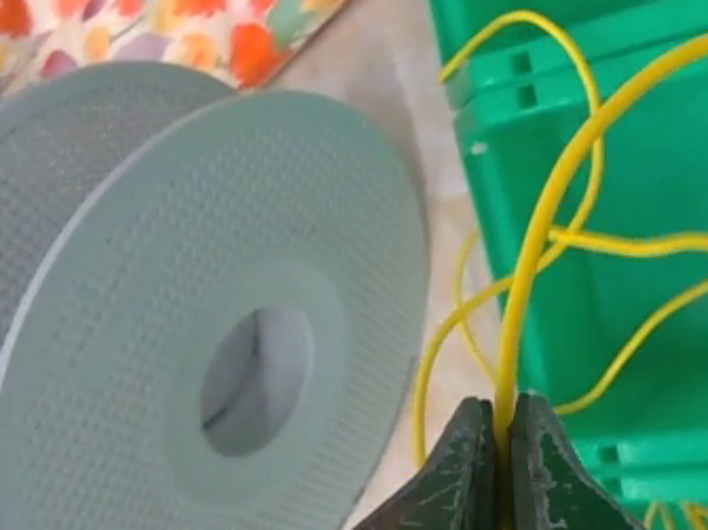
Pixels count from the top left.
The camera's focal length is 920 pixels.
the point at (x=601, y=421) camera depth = 289 millimetres
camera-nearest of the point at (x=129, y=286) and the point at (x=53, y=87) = the point at (x=129, y=286)
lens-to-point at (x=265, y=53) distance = 400 millimetres
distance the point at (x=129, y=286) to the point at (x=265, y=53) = 166 millimetres
